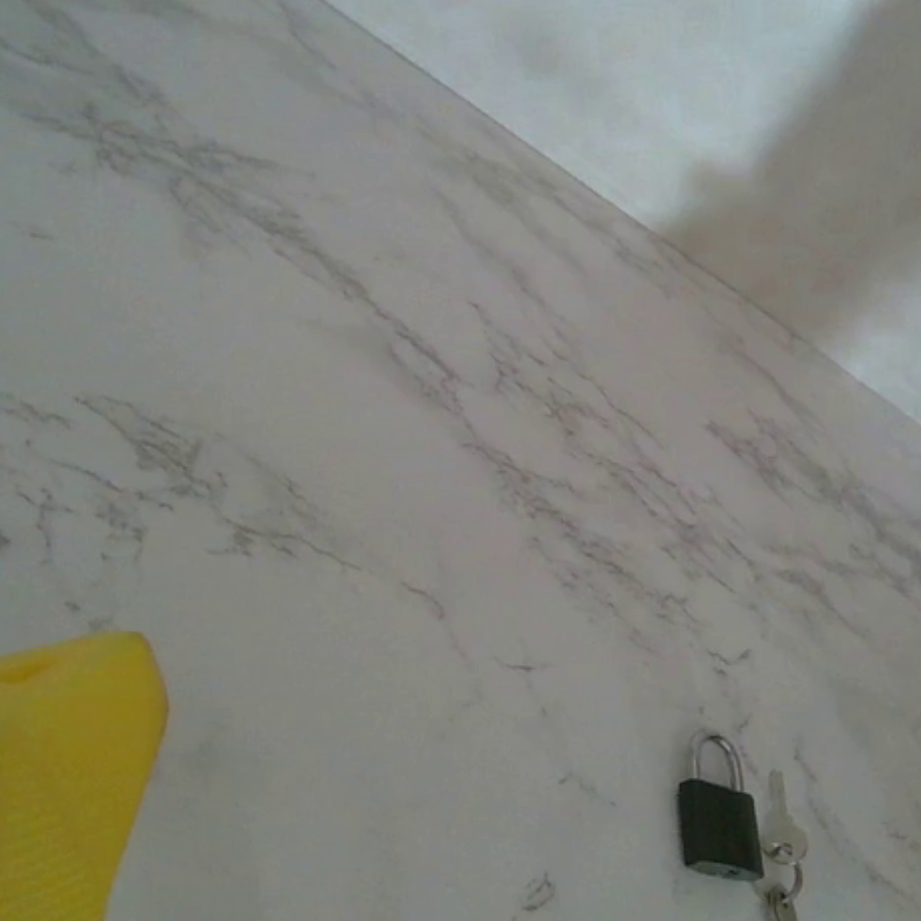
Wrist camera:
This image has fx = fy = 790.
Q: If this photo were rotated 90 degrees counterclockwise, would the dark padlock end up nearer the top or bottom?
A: top
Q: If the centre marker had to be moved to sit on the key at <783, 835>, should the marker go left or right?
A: right
